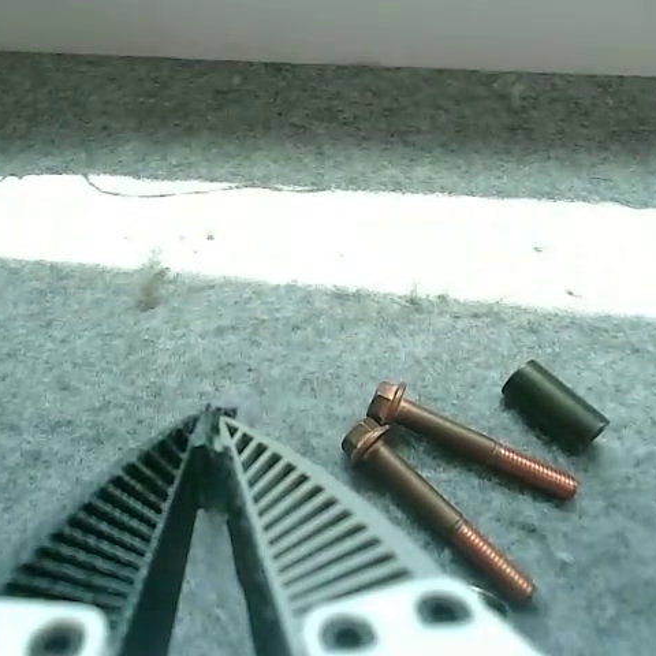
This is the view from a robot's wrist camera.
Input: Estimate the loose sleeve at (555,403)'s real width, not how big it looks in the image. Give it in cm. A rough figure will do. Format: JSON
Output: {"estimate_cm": 2}
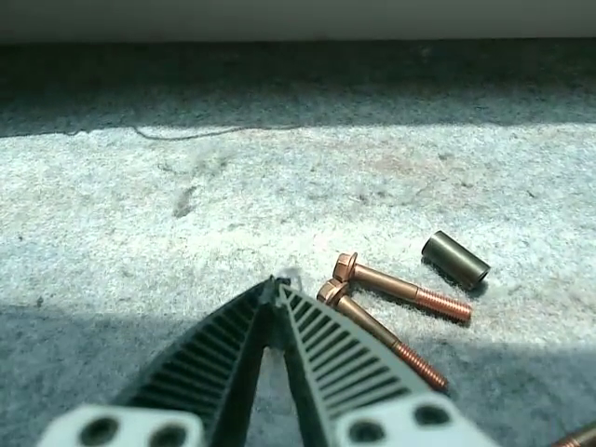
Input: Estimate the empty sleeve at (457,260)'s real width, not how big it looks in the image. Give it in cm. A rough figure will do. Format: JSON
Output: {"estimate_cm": 2}
